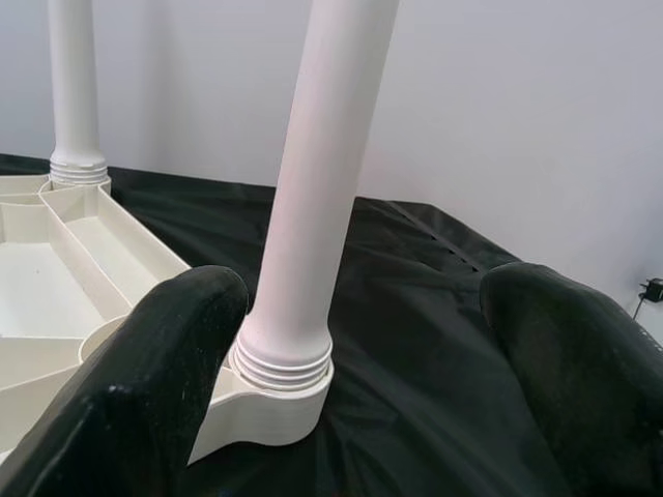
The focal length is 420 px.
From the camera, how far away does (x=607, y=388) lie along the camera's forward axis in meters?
0.063

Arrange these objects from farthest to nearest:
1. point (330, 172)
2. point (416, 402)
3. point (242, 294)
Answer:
point (416, 402) > point (330, 172) > point (242, 294)

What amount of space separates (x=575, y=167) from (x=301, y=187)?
81.2 centimetres

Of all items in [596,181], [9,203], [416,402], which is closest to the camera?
[416,402]

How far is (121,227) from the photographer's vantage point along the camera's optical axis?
0.377m

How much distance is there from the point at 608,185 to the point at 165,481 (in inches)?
38.89

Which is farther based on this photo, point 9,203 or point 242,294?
point 9,203

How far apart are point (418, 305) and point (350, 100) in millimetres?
268

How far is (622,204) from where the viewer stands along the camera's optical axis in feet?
2.831

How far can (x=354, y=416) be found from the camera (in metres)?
0.244

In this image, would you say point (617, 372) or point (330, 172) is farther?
point (330, 172)

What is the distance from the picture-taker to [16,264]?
32.4cm

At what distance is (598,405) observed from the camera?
64 millimetres

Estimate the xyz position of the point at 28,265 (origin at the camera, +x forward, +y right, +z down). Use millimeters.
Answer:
(326, -236, 19)

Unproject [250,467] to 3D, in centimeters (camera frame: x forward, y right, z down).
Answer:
(20.0, -3.8, 10.9)

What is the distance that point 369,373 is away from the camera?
0.284 metres

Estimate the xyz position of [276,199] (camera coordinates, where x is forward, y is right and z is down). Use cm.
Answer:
(19.5, -2.5, -2.0)

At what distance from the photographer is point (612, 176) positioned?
83.6cm

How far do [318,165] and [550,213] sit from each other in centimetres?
79.4

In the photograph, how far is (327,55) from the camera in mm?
169

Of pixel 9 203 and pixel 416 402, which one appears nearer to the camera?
pixel 416 402

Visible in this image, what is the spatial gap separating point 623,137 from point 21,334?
3.235 feet

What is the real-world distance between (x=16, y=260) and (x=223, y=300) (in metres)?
0.333
